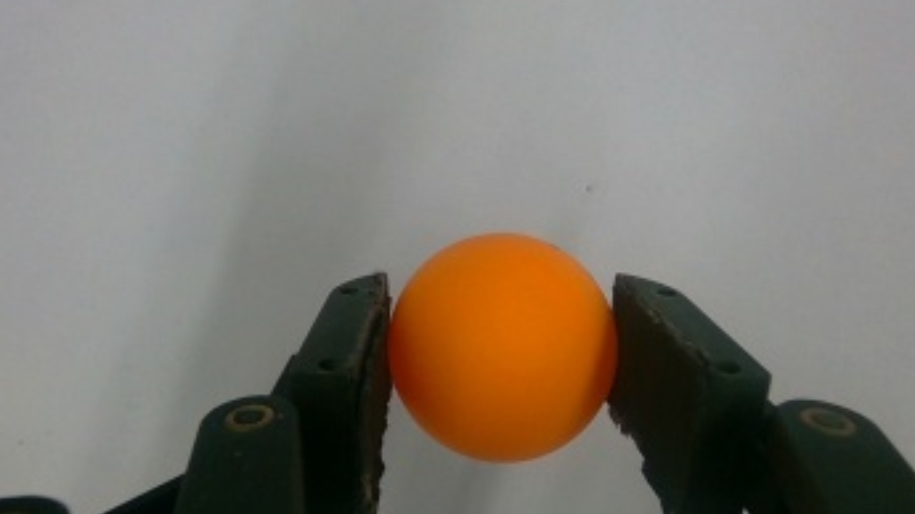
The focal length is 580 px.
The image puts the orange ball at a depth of 7.9 cm.
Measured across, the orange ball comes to 3.4 cm.
